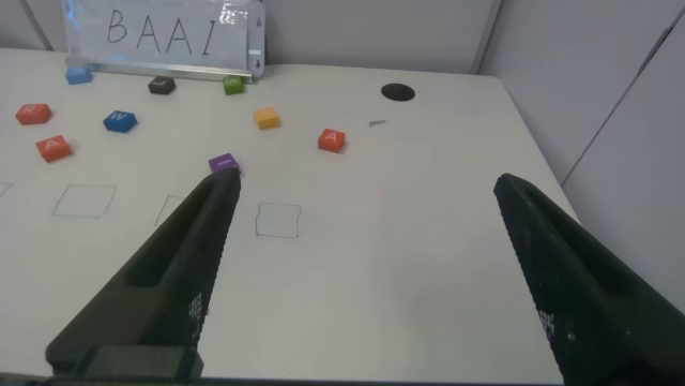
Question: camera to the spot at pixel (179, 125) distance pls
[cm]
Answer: 50.9

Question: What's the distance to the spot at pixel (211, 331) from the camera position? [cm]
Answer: 30.5

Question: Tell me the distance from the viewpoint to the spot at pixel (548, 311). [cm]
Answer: 9.3

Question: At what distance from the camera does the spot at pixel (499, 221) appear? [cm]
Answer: 41.1

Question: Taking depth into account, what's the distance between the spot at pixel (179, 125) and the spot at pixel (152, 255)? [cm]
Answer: 48.1

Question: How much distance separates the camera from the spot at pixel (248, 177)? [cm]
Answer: 44.1

